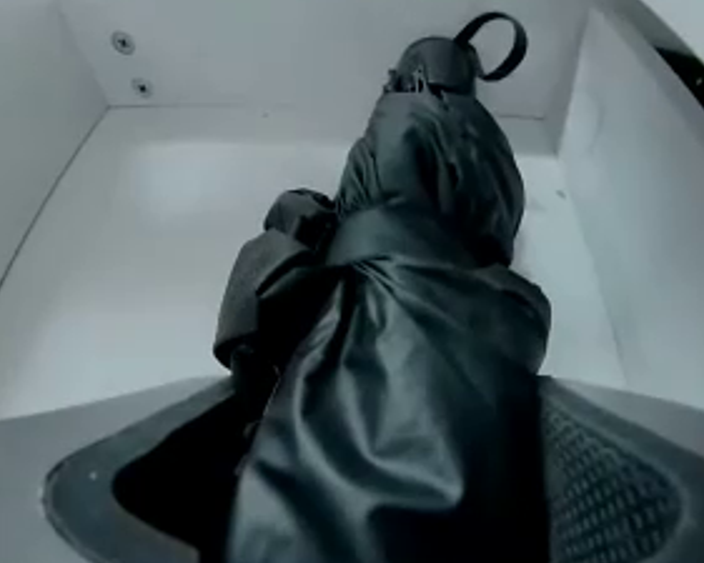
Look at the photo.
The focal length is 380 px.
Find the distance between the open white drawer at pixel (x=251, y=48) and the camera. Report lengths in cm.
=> 16.9 cm.
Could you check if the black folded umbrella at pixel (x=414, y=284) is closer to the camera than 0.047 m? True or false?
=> False.
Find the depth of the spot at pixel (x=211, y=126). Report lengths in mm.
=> 198 mm.
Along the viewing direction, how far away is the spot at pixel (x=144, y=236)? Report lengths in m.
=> 0.170 m.
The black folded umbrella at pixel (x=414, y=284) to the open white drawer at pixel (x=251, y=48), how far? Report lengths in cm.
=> 16.1 cm.
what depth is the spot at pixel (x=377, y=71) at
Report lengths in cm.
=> 17.4 cm.
